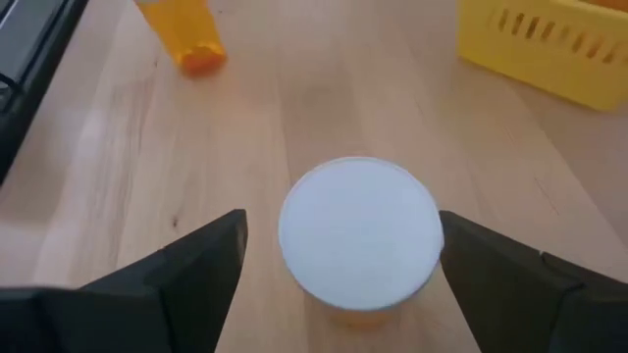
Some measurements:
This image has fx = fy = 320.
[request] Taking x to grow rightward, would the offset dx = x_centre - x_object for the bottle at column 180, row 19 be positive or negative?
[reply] positive
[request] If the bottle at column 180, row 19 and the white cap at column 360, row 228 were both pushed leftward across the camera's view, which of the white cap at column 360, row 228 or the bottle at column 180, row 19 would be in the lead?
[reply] the bottle
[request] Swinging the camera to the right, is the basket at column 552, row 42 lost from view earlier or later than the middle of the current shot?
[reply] later
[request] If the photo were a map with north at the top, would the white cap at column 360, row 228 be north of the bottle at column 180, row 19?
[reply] no
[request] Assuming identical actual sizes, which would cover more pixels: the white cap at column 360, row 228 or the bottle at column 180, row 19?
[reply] the white cap
